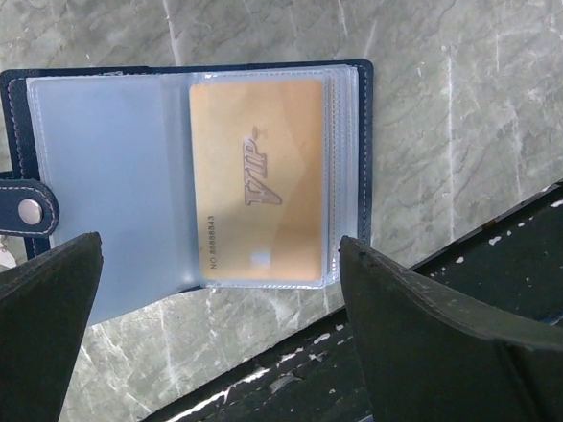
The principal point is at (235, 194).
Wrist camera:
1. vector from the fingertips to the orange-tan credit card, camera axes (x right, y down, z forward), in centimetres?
(1.5, -4.8, 2.0)
